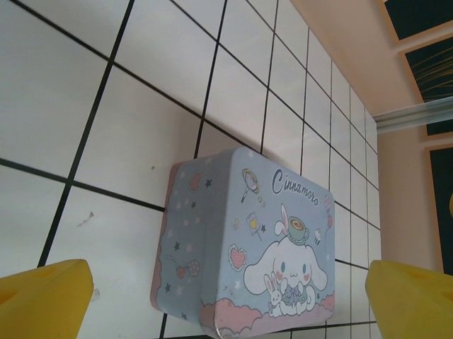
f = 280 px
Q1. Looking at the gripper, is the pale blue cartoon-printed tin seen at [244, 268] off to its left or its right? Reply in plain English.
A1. To reach the pale blue cartoon-printed tin seen at [244, 268], the hand has to go right.

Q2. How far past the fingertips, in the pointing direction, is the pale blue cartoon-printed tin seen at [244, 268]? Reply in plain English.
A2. Looking down the gripper's axis, the fingertips are behind the pale blue cartoon-printed tin seen at [244, 268] by 7.1 centimeters.

